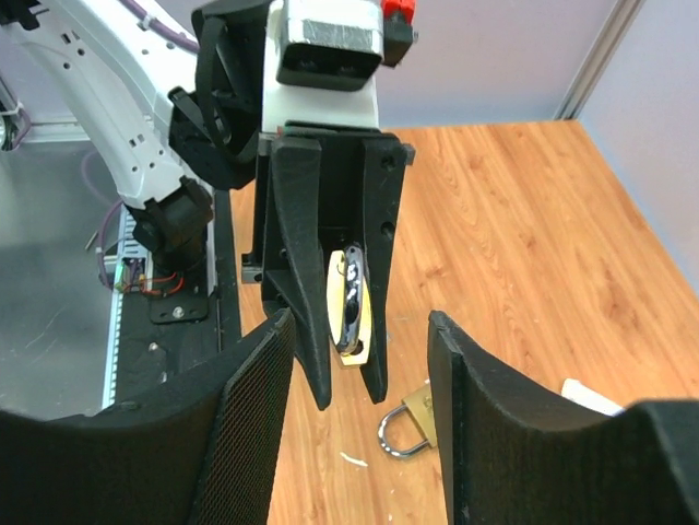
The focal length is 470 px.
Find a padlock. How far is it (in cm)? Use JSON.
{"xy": [415, 405], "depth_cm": 57.5}
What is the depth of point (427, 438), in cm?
55.9
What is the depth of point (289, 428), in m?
0.545
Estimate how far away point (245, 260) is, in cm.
26.8
